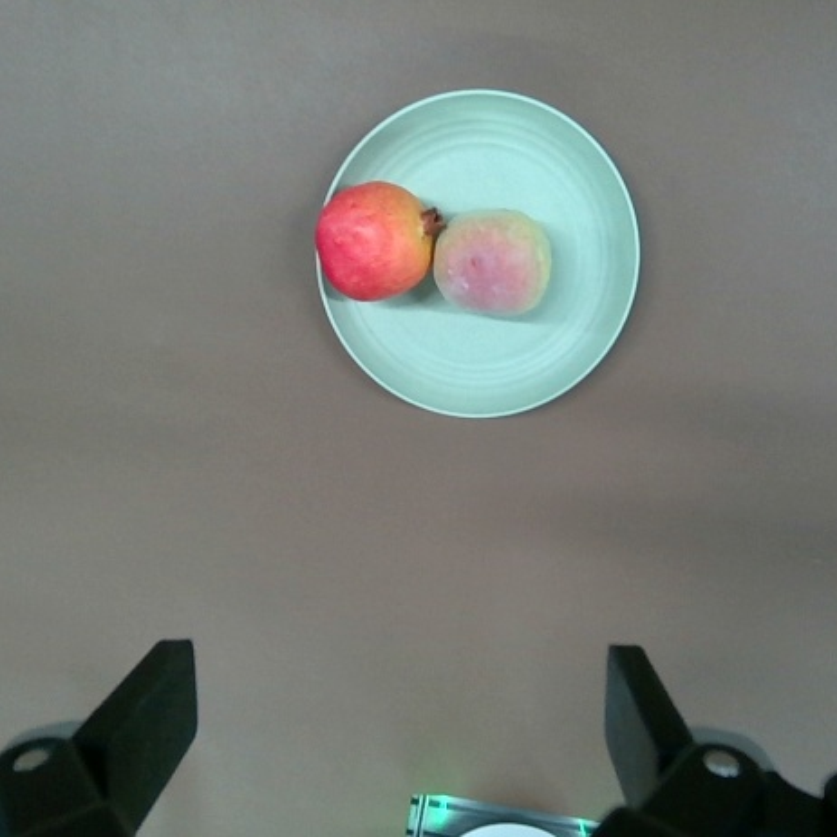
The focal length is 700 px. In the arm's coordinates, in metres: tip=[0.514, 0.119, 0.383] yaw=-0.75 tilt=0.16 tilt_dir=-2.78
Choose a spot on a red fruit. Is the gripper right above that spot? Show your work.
Red fruit: pixel (373, 230)
Spot straight below the gripper: (468, 355)
Error right in the picture ~ -0.056 m
Error up in the picture ~ 0.094 m
Picture right, in the arm's axes = (cos(yaw), sin(yaw)) = (cos(-0.75), sin(-0.75)) = (0.732, -0.682)
Picture up, in the arm's axes = (-sin(yaw), cos(yaw)) = (0.682, 0.732)
Move = error right * picture right + error up * picture up = -0.056 * (0.732, -0.682) + 0.094 * (0.682, 0.732) = (0.023, 0.107) m
Goal = tip + move = (0.514, 0.119) + (0.023, 0.107) = (0.537, 0.226) m
Distance to move = sqrt(0.023**2 + 0.107**2) = 0.109 m
Lined up (within 0.02 m)? 0.109 >= 0.02, so no
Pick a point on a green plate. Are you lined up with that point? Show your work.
Green plate: pixel (467, 149)
Spot straight below the gripper: (468, 355)
Error right in the picture ~ 0.000 m
Error up in the picture ~ 0.149 m
Picture right, in the arm's axes = (cos(yaw), sin(yaw)) = (cos(-0.75), sin(-0.75)) = (0.732, -0.682)
Picture up, in the arm's axes = (-sin(yaw), cos(yaw)) = (0.682, 0.732)
Move = error right * picture right + error up * picture up = 0.000 * (0.732, -0.682) + 0.149 * (0.682, 0.732) = (0.102, 0.109) m
Goal = tip + move = (0.514, 0.119) + (0.102, 0.109) = (0.616, 0.228) m
Distance to move = sqrt(0.102**2 + 0.109**2) = 0.149 m
Lined up (within 0.02 m)? 0.149 >= 0.02, so no
